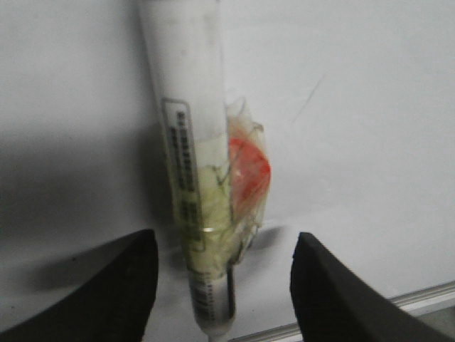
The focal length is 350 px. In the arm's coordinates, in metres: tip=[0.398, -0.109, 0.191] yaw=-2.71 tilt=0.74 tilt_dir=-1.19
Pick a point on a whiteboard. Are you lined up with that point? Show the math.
Whiteboard: pixel (346, 81)
Going straight down, the gripper lands at: (226, 256)
Error right in the picture ≈ 0.034 m
Error up in the picture ≈ 0.049 m
Picture right, in the arm's axes = (cos(yaw), sin(yaw)) = (cos(-2.71), sin(-2.71)) = (-0.908, -0.418)
Picture up, in the arm's axes = (-sin(yaw), cos(yaw)) = (0.418, -0.908)
Move = error right · picture right + error up · picture up = 0.034 · (-0.908, -0.418) + 0.049 · (0.418, -0.908) = (-0.010, -0.059) m
New position = tip + move = (0.398, -0.109) + (-0.010, -0.059) = (0.388, -0.168) m
Length of the move = √((-0.010)² + (-0.059)²) = 0.060 m
Lined up (within 0.02 m)? 0.060 ≥ 0.02, so no
